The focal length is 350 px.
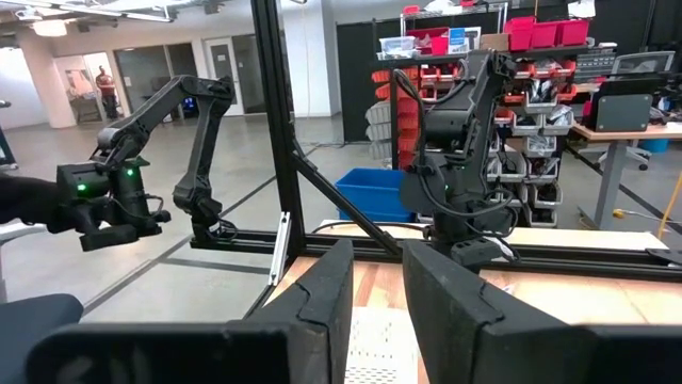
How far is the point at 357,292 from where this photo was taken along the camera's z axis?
636 millimetres

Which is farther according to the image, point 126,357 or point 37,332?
point 37,332

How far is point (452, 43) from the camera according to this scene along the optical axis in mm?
2144

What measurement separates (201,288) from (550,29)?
249.3 cm

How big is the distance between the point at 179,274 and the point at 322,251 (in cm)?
183.1

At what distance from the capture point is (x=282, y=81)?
0.656 m

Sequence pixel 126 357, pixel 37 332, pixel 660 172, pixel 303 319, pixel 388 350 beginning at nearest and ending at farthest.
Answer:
pixel 126 357 < pixel 303 319 < pixel 388 350 < pixel 37 332 < pixel 660 172

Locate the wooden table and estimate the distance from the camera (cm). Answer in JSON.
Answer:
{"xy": [554, 293], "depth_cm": 58.9}

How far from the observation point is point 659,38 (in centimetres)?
366.5

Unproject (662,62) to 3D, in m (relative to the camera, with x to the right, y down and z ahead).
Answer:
(3.164, -1.305, 3.380)

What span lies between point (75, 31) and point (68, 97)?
933 millimetres

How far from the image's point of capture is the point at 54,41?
4809 mm

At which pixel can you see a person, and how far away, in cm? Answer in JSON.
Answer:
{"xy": [104, 86], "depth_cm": 506.3}

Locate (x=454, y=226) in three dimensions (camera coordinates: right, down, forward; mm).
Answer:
(163, 47, 503)

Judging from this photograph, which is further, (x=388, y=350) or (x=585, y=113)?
(x=585, y=113)

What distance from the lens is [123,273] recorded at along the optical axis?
2262 mm

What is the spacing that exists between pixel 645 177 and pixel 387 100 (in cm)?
259.5

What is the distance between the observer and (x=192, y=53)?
5.120 metres

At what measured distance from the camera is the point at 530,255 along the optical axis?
0.677m

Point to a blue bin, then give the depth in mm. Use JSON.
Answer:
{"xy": [372, 194], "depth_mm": 2339}
